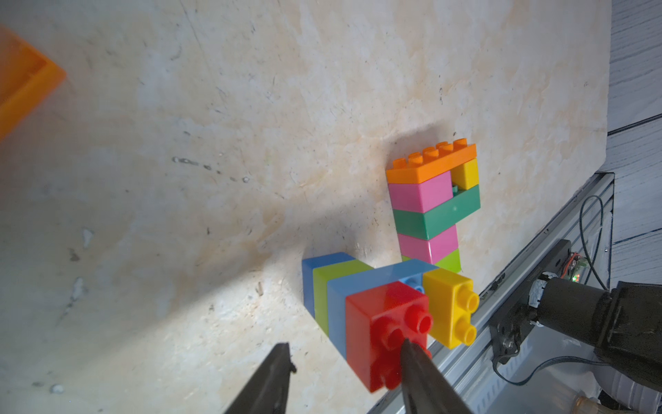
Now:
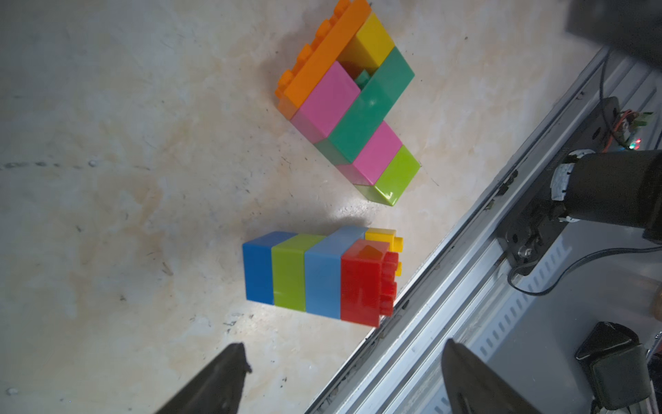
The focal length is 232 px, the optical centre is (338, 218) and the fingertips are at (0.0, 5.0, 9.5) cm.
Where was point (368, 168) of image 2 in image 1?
[434, 251]
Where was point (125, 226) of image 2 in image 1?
[244, 240]
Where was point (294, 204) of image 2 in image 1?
[370, 258]
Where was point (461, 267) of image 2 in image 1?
[462, 346]
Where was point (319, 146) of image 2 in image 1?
[401, 218]
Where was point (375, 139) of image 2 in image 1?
[446, 233]
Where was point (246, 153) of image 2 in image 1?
[352, 207]
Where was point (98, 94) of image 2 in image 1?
[274, 129]
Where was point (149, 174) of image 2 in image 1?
[282, 202]
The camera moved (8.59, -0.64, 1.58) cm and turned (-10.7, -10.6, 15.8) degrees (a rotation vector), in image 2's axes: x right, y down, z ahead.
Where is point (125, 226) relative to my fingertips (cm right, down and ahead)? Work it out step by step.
Match in image 1: (244, 240)
Lens distortion: small
Without the rotation = (244, 240) rotated by (10.7, 10.6, -15.8) degrees = (294, 215)
Parallax in x = 294 - 125 = 169 px
Pixels from centre = 294 - 338 = -44 px
Depth = (focal length * move right - pixels from centre * move ahead) / parallax = (232 * 8.59 - (-44) * 1.58) / 169 = (1992.88 - (-69.52)) / 169 = 2062.4 / 169 = 12.2 cm
Right of the camera = (x - centre x) * depth / focal length = (125 - 338) * 12.2 / 232 = -11.2 cm
Down from the camera = (y - centre y) * depth / focal length = (226 - 218) * 12.2 / 232 = 0.4 cm
From the fingertips = (right, down, depth) - fingertips = (-11.2, 0.4, 12.2) - (0.0, 5.0, 9.5) = (-11.2, -4.6, 2.7) cm
Between the fingers? no
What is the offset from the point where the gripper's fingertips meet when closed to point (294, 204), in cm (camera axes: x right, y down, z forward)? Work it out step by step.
Match in image 1: (370, 258)
Lens distortion: small
Without the rotation = (370, 258) rotated by (10.7, 10.6, -15.8) degrees = (419, 199)
Parallax in x = 419 - 294 = 125 px
Pixels from centre = 419 - 338 = 81 px
Depth = (focal length * move right - pixels from centre * move ahead) / parallax = (232 * 8.59 - 81 * 1.58) / 125 = (1992.88 - 127.98) / 125 = 1864.9 / 125 = 14.9 cm
Right of the camera = (x - centre x) * depth / focal length = (294 - 338) * 14.9 / 232 = -2.8 cm
Down from the camera = (y - centre y) * depth / focal length = (204 - 218) * 14.9 / 232 = -0.9 cm
From the fingertips = (right, down, depth) - fingertips = (-2.8, -0.9, 14.9) - (0.0, 5.0, 9.5) = (-2.8, -5.9, 5.4) cm
Between the fingers? no
